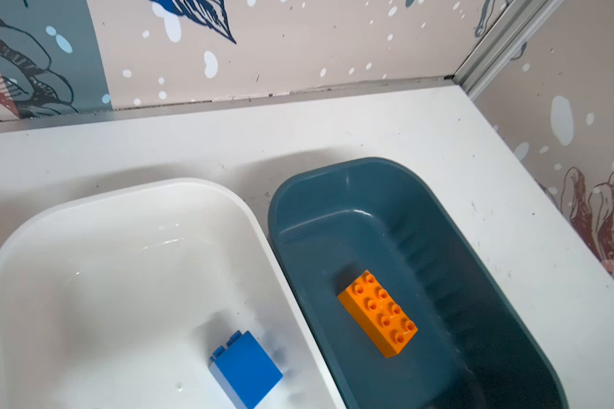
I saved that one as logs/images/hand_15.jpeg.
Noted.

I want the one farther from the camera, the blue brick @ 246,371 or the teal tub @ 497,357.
the teal tub

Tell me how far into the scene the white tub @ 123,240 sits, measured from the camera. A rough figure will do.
approximately 0.25 meters

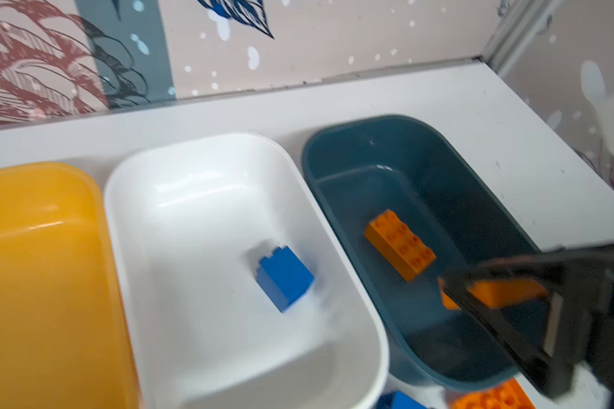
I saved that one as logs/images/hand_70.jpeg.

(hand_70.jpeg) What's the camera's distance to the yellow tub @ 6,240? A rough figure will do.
approximately 0.29 meters

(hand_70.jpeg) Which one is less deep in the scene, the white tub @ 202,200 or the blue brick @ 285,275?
the blue brick

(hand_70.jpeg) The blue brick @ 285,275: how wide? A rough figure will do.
approximately 0.04 meters

